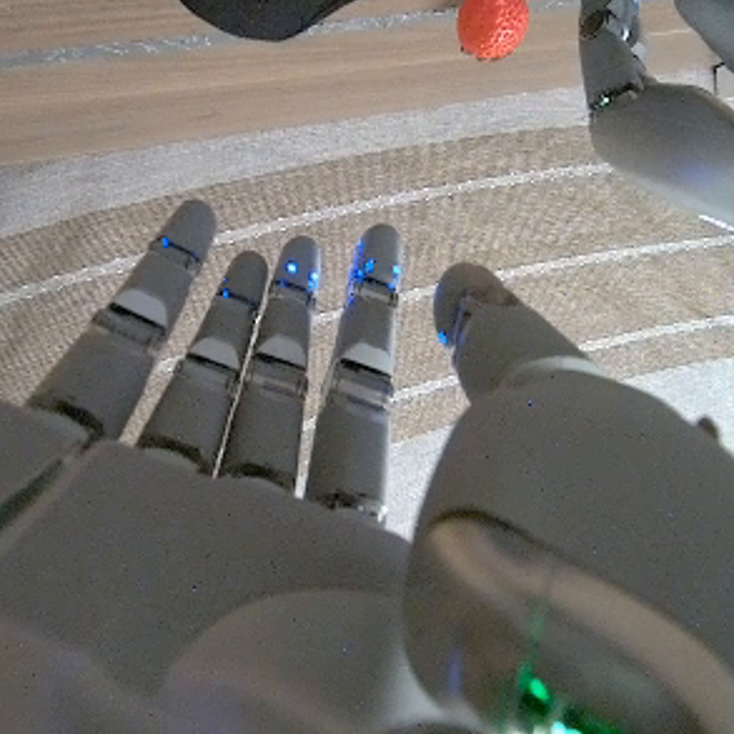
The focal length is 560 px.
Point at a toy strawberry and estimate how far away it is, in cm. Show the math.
Location: (492, 11)
Edge pixels: (457, 15), (529, 15)
Span in the image = 529 - 457 = 72 px
Physical span ≈ 4.4 cm
Depth = focal length · physical span / span in the image = 560 · 4.4 / 72 = 34.2 cm
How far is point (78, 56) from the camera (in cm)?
33.9
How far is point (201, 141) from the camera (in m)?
0.612
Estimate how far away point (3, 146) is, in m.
0.493
